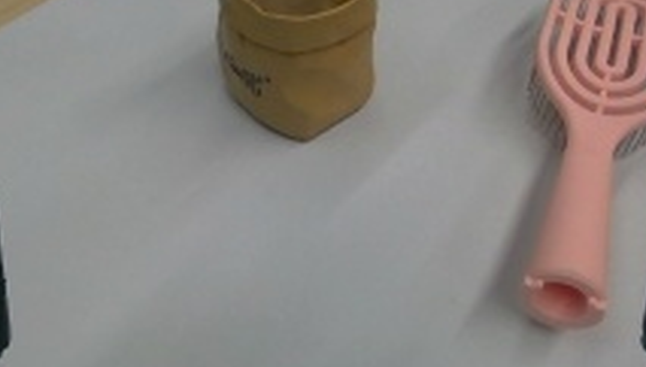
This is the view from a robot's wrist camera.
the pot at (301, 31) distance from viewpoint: 28.7 cm
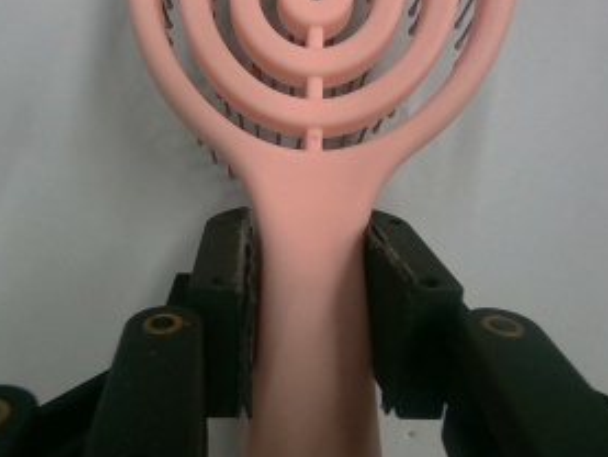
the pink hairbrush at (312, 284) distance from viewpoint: 7.8 cm
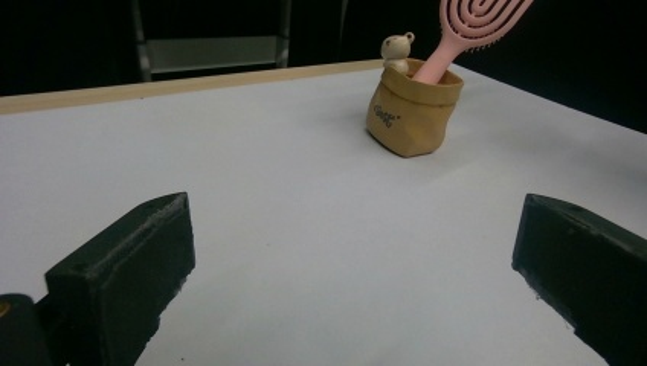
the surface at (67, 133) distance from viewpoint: 28.6 cm
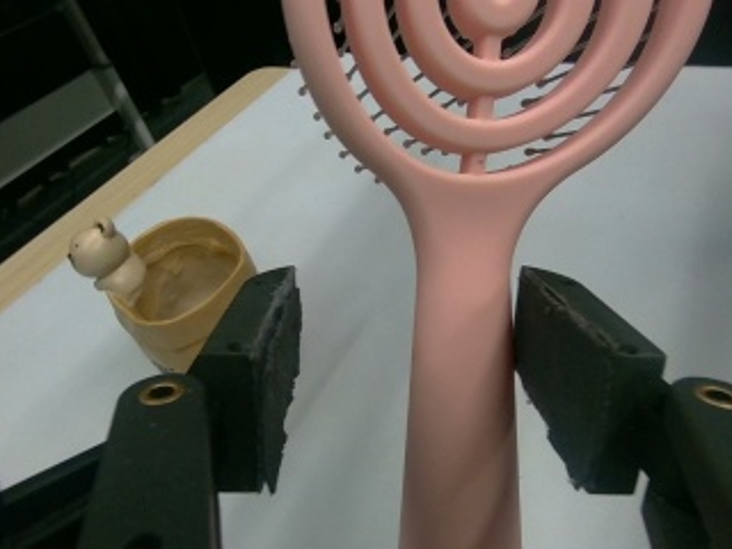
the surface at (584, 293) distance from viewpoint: 8.9 cm
